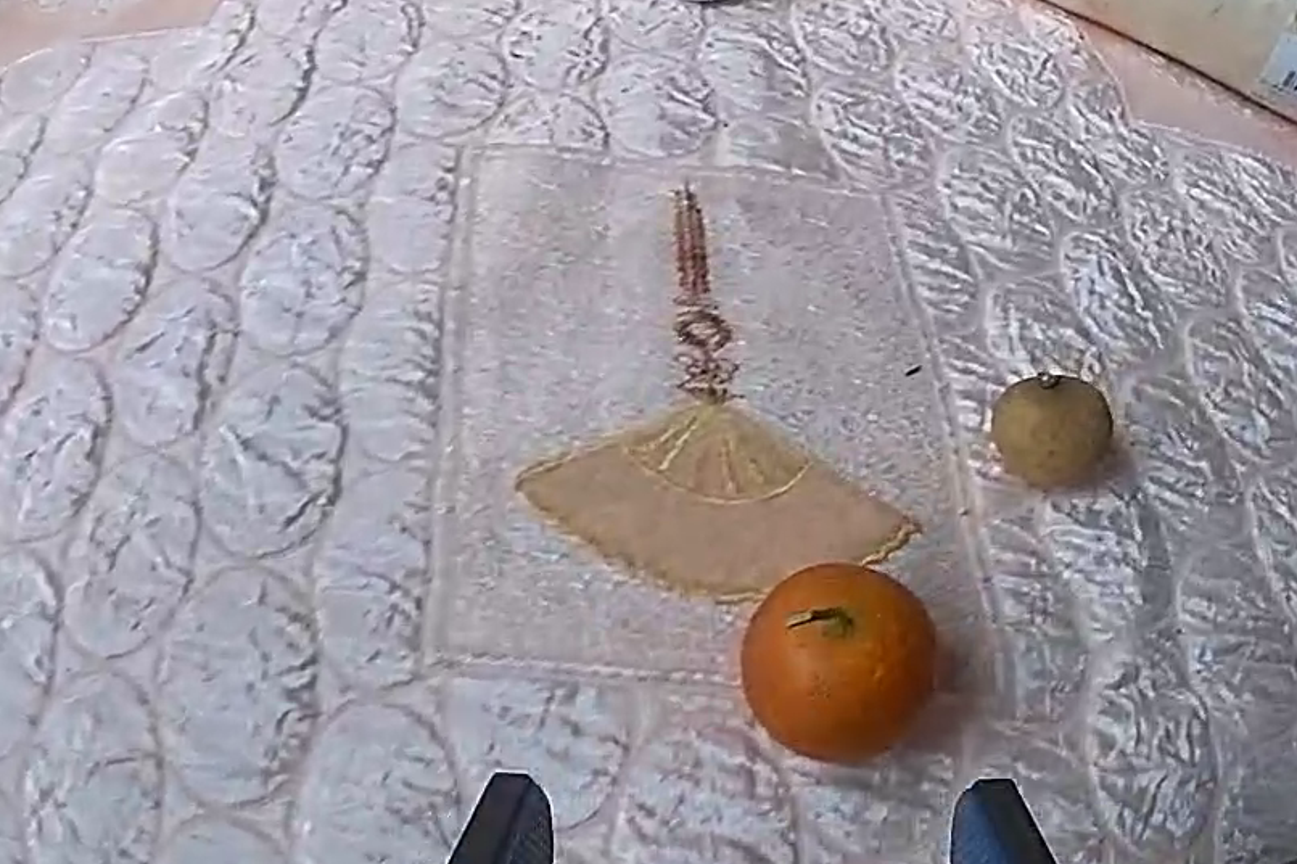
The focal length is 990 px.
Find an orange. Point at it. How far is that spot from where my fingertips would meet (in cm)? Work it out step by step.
Where the fingertips would meet: pixel (744, 827), depth ≈ 13.1 cm
Orange: pixel (837, 660), depth ≈ 15.1 cm
Ahead = object depth − fingertip depth = 15.1 − 13.1 = 2.0 cm
Right of the fingertips ≈ 1.4 cm
Down from the fingertips ≈ -2.1 cm
Distance = √(ahead² + right² + down²) = √(2.0² + 1.4² + (-2.1)²) = 3.2 cm
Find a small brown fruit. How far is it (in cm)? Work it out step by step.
Position in the image: (1051, 430)
Edge pixels: (1043, 375), (1060, 488)
Apparent size = √((1060 − 1043)² + (488 − 375)²) = 114 px
Actual size ≈ 2.3 cm
Distance = focal length × actual size ÷ apparent size = 990 × 2.3 ÷ 114 = 20.0 cm
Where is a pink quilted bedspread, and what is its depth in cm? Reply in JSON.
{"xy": [148, 417], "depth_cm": 17.8}
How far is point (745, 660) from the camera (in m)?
0.164
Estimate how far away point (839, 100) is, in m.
0.250
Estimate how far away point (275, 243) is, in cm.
20.2
